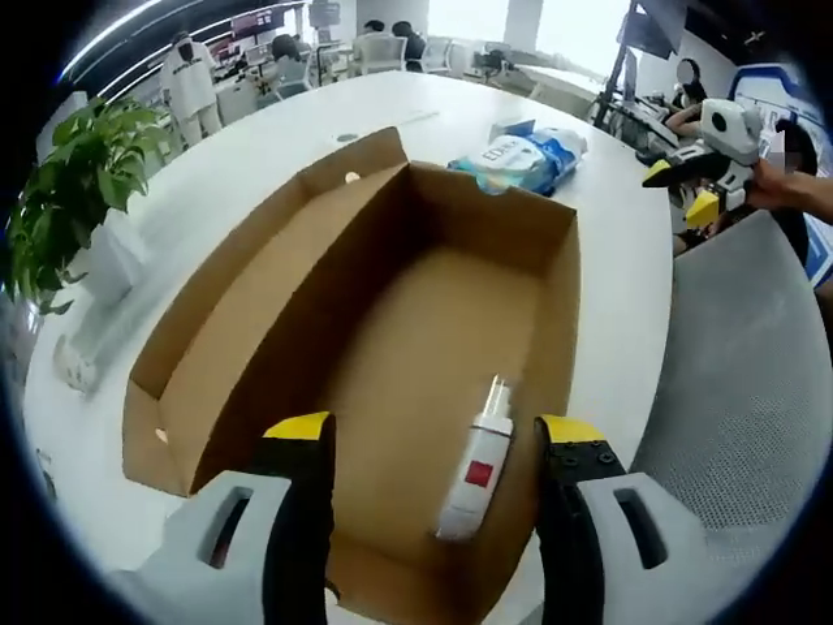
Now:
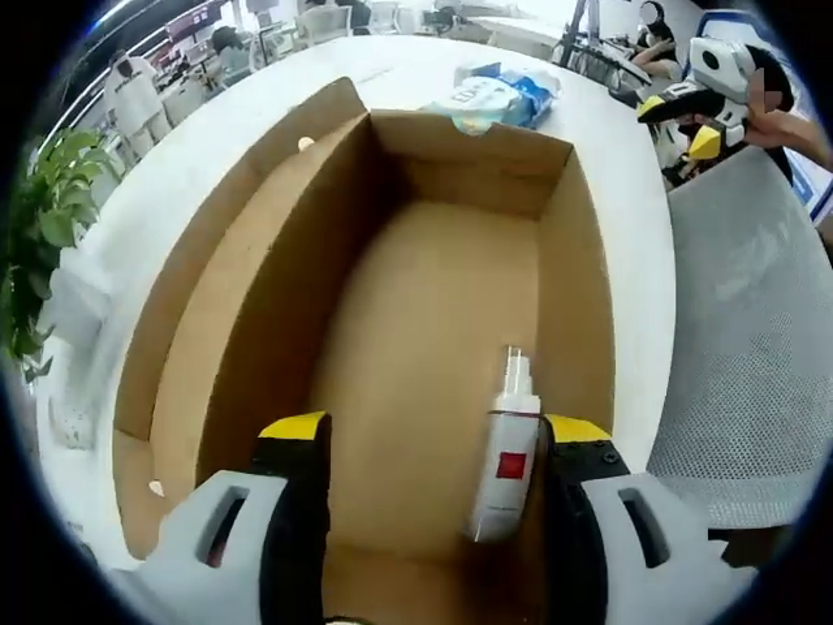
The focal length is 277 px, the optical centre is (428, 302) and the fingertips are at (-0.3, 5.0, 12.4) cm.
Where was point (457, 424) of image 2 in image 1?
[441, 434]
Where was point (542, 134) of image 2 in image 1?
[550, 200]
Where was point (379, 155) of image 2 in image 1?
[413, 200]
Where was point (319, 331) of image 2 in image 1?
[340, 343]
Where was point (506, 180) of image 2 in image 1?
[518, 237]
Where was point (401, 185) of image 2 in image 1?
[429, 228]
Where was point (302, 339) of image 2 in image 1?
[326, 346]
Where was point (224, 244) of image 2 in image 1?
[267, 249]
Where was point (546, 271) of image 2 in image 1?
[538, 322]
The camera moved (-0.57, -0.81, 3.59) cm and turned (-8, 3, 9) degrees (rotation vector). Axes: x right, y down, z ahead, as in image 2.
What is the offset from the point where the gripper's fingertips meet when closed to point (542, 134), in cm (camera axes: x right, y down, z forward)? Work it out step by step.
Match in image 1: (550, 200)
Lens distortion: too large to triangulate
Depth by eye ≈ 15.1 cm
Right of the camera ≈ 7.7 cm
Down from the camera ≈ -11.4 cm
Offset = (right, down, depth) - fingertips = (7.7, -11.4, 15.1) - (-0.3, 5.0, 12.4) = (8.0, -16.4, 2.7) cm
Between the fingers? no
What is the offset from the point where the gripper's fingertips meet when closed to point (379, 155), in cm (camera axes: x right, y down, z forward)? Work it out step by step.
Match in image 1: (413, 200)
Lens distortion: too large to triangulate
Depth by eye ≈ 19.3 cm
Right of the camera ≈ -3.8 cm
Down from the camera ≈ -11.5 cm
Offset = (right, down, depth) - fingertips = (-3.8, -11.5, 19.3) - (-0.3, 5.0, 12.4) = (-3.5, -16.5, 6.9) cm
Between the fingers? no
